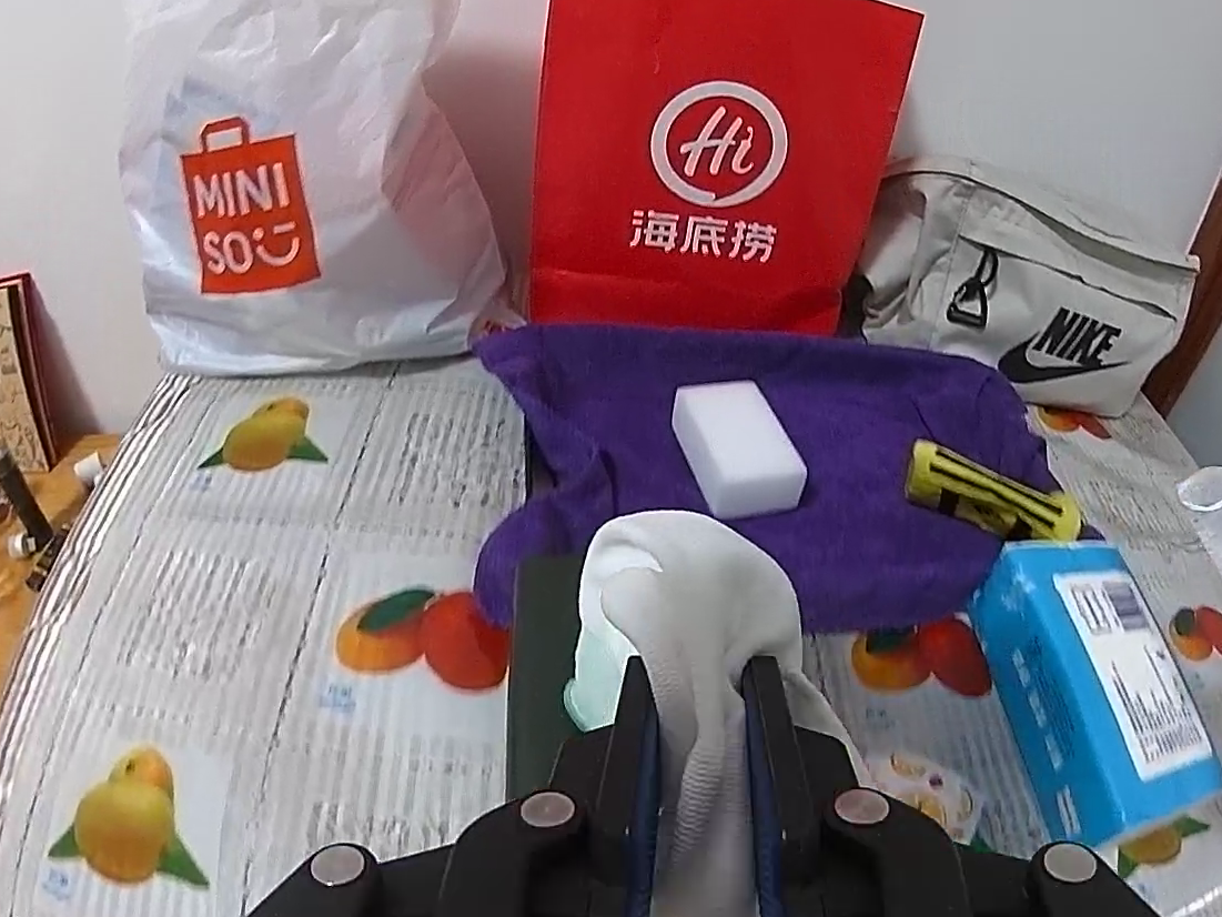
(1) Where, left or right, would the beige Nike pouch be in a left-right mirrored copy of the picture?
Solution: left
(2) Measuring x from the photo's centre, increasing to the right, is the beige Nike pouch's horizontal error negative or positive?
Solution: positive
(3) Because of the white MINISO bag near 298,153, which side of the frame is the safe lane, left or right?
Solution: right
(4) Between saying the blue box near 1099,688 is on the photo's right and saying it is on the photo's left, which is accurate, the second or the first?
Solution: the first
